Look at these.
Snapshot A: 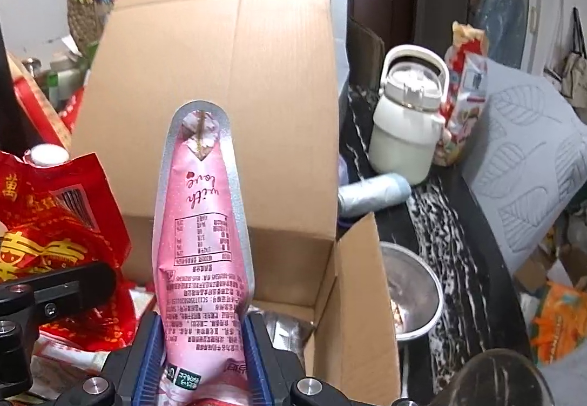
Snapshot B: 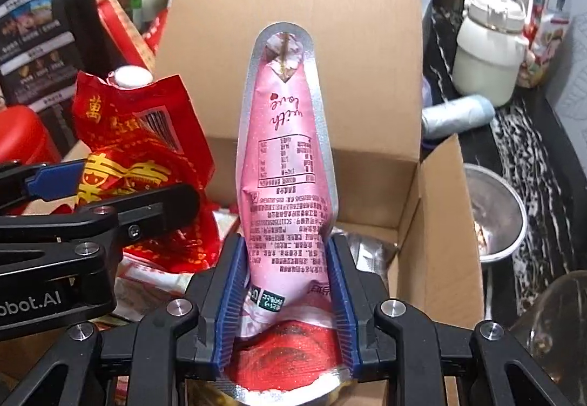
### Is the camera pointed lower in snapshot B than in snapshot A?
yes

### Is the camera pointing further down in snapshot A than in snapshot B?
no

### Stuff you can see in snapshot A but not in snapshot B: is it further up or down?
up

